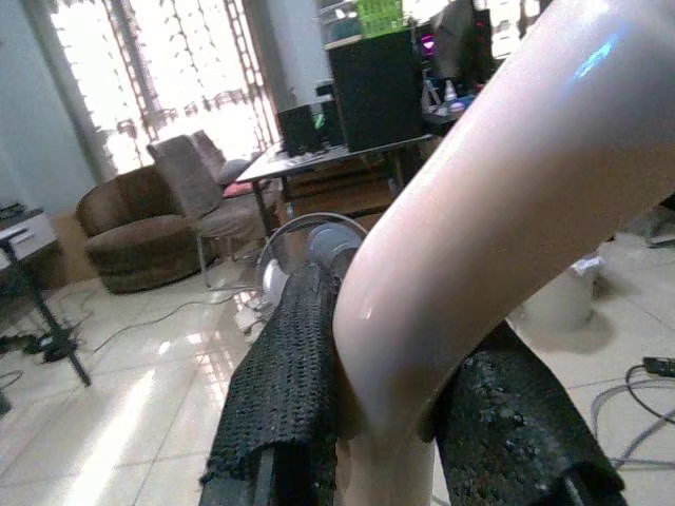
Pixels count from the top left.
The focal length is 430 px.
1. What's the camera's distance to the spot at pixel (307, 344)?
The depth is 62 mm.
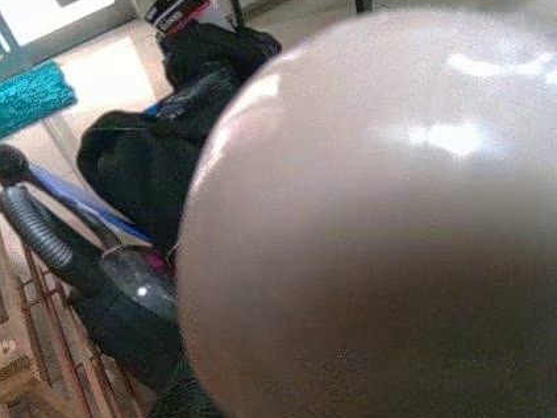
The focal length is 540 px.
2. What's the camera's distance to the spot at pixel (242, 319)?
The depth is 56 mm.
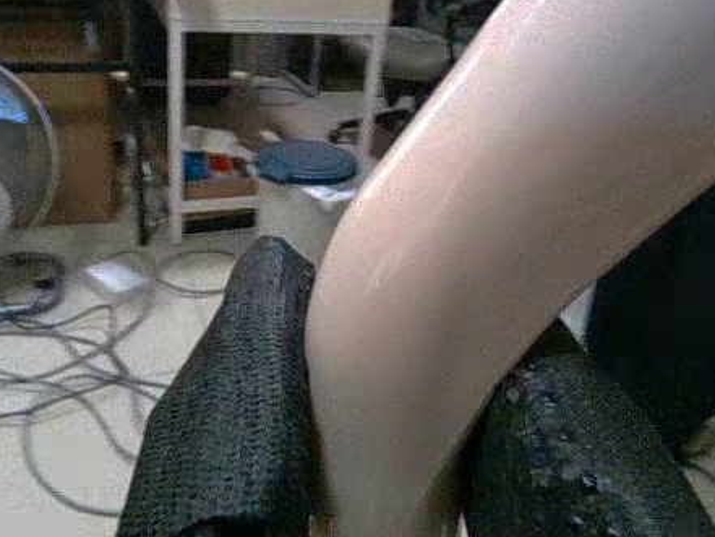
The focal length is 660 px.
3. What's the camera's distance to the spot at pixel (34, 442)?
The depth is 1031 mm.
